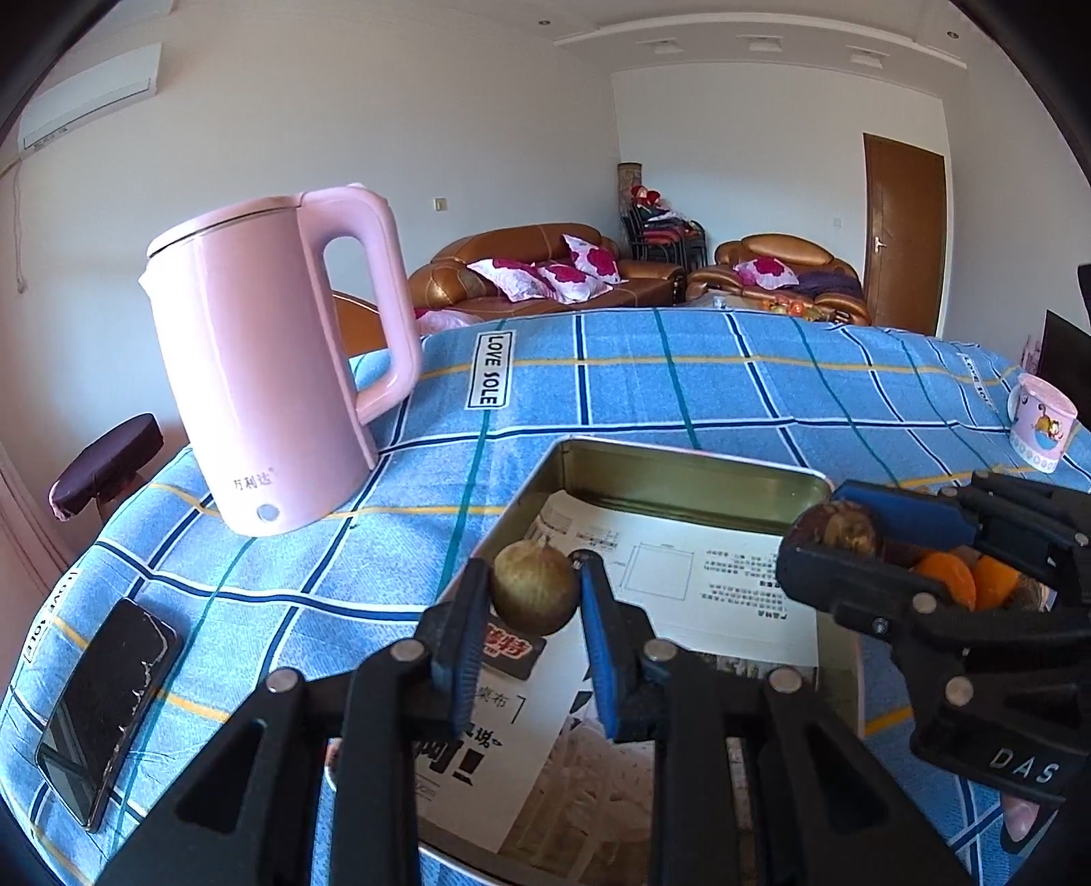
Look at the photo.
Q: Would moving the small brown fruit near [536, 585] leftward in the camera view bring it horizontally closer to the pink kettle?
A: yes
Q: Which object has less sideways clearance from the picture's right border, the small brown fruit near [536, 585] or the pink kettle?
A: the small brown fruit
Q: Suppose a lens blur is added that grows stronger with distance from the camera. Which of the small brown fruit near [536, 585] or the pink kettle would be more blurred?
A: the pink kettle
